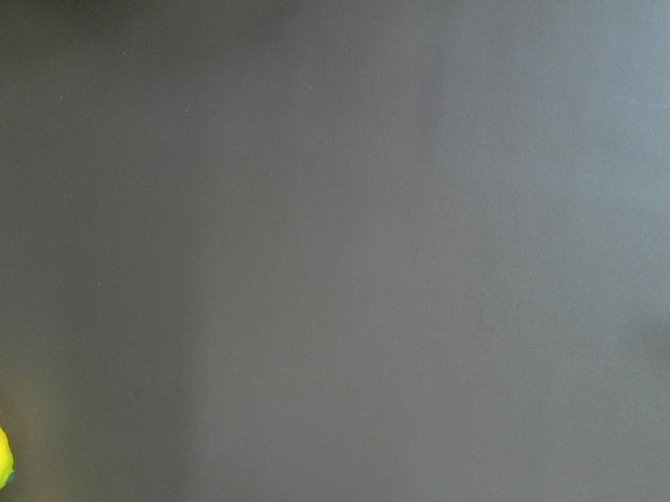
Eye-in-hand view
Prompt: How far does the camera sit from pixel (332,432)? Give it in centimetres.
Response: It's roughly 36.4 cm from the lens.

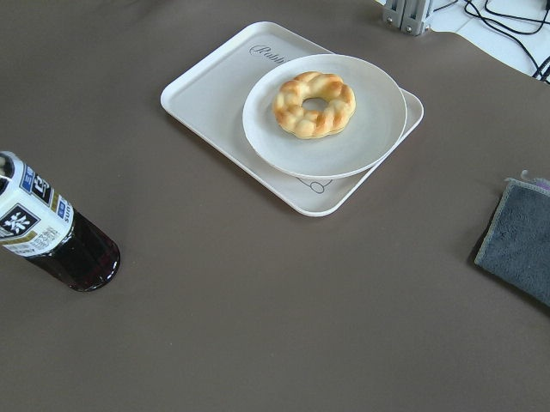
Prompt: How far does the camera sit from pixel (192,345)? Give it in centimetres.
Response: It's roughly 39.1 cm from the lens.

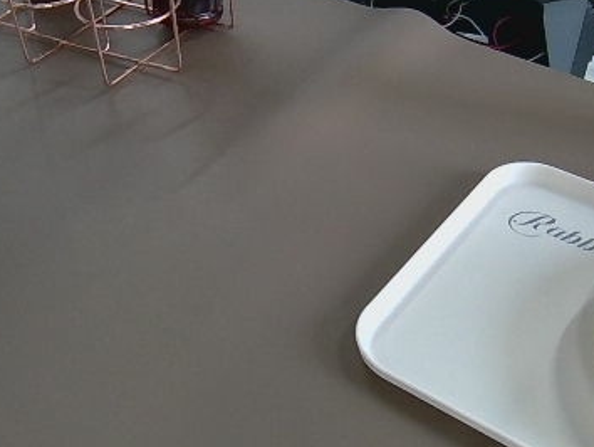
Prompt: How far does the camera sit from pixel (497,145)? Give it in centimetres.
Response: It's roughly 59.4 cm from the lens.

